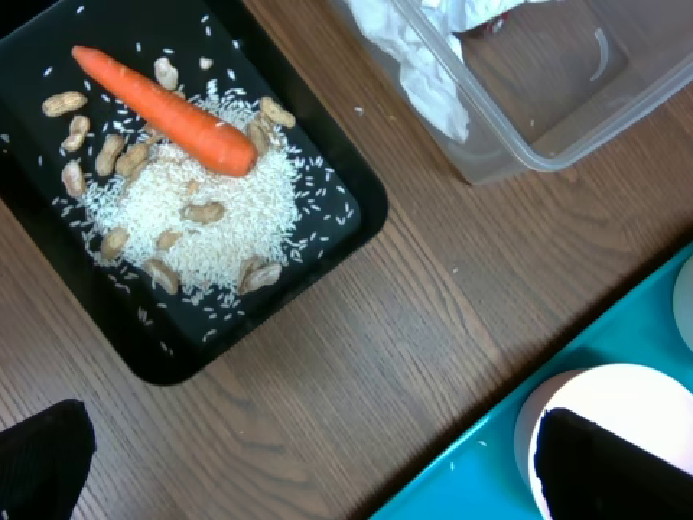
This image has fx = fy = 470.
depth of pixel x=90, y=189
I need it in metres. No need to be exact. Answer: 0.30 m
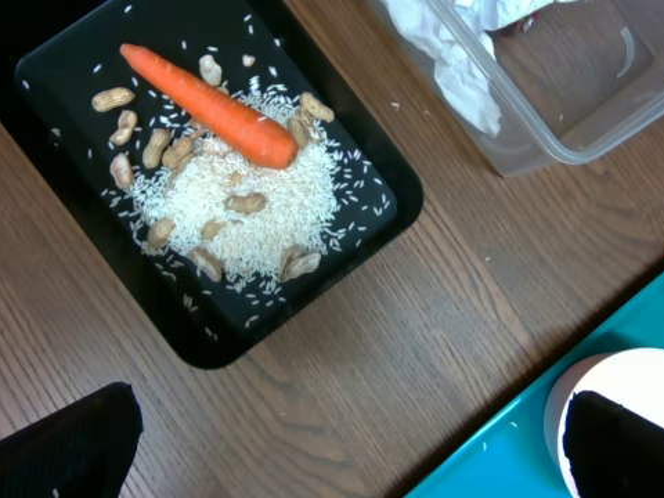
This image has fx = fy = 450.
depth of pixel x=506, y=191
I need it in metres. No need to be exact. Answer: 0.33 m
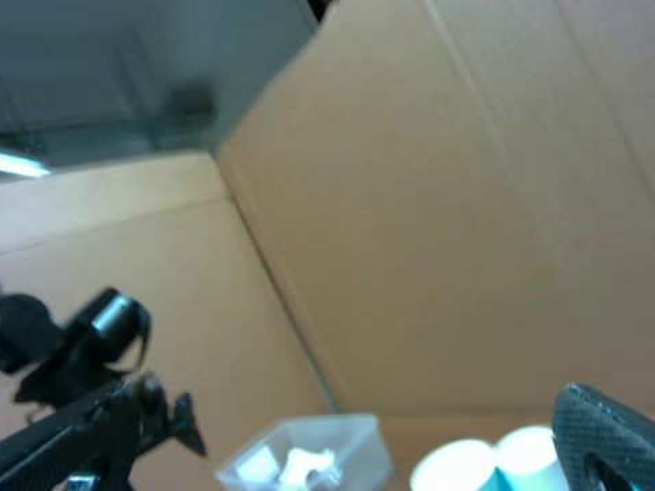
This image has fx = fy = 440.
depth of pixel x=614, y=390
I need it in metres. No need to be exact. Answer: 0.62 m
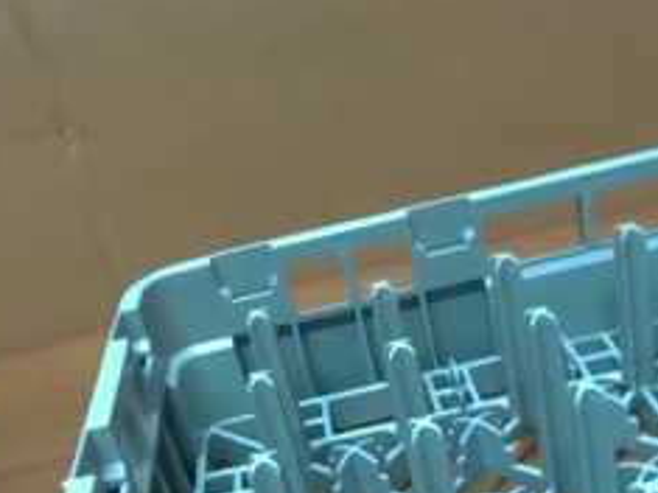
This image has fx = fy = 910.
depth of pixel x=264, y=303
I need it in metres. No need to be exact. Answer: 0.43 m
